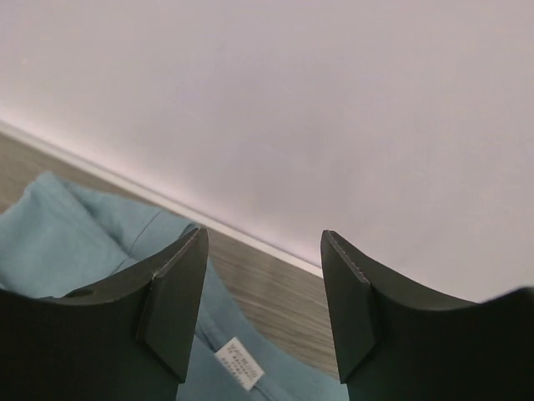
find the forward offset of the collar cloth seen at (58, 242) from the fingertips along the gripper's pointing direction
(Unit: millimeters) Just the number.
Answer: 5
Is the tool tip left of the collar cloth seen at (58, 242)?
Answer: No
